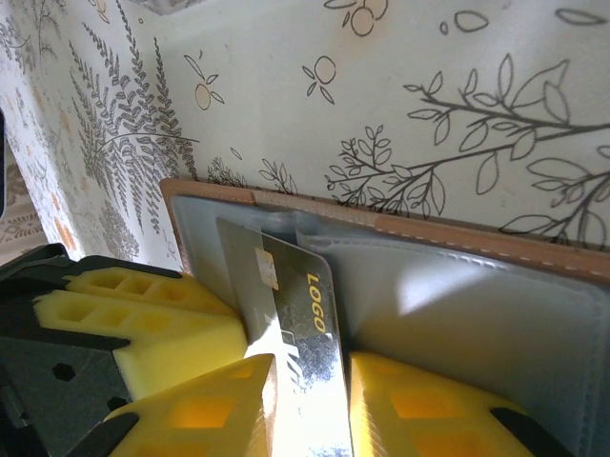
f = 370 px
| depth order the spot at (418, 402) vs the spot at (161, 219) - farther | The spot at (161, 219) |
| depth at the spot at (98, 231) | 28.1 centimetres |
| the spot at (244, 222) z-depth | 10.7 centimetres |
| the spot at (164, 85) depth value | 13.0 centimetres |
| the spot at (427, 343) z-depth | 7.8 centimetres |
